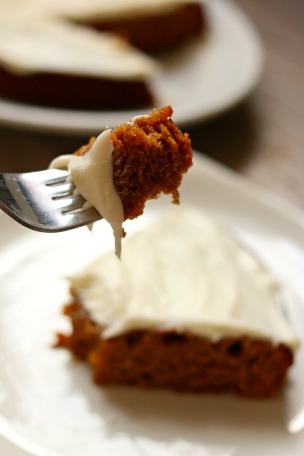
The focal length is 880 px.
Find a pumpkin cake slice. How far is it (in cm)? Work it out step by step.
Position in the image: (130, 166)
Edge pixels: (83, 196), (187, 134)
Apparent size = √((187 − 83)² + (196 − 134)²) = 121 px
Actual size ≈ 3.5 cm
Distance = focal length × actual size ÷ apparent size = 880 × 3.5 ÷ 121 = 25.5 cm
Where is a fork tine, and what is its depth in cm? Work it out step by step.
Position in the image: (68, 203)
Edge pixels: (51, 206), (85, 200)
Apparent size = √((85 − 51)² + (206 − 200)²) = 35 px
Actual size ≈ 1.0 cm
Distance = focal length × actual size ÷ apparent size = 880 × 1.0 ÷ 35 = 25.1 cm
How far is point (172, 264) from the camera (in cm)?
32.8
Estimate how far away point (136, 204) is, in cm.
26.0
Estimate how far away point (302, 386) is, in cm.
31.7
